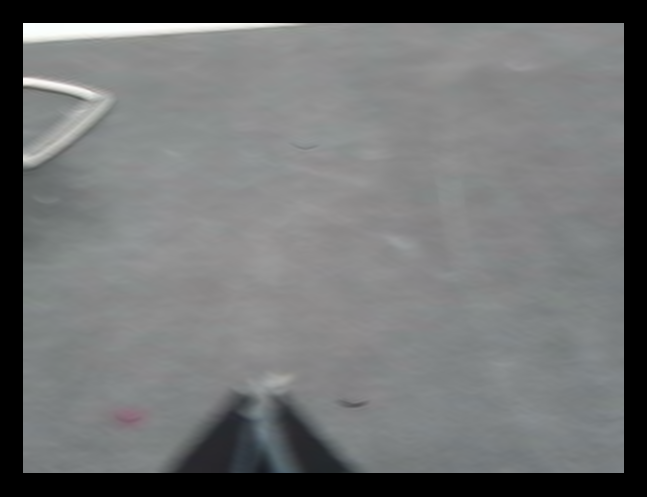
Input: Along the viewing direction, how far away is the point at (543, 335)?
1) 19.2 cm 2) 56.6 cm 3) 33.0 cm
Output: 3
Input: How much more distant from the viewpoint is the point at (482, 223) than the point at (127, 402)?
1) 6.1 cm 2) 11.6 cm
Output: 2
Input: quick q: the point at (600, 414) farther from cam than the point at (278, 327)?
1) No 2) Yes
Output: 1
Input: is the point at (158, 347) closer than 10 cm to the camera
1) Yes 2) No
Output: 2
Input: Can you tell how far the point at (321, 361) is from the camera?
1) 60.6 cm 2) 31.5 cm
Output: 2
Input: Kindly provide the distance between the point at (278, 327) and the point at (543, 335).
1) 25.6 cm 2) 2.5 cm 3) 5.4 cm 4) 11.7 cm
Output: 4
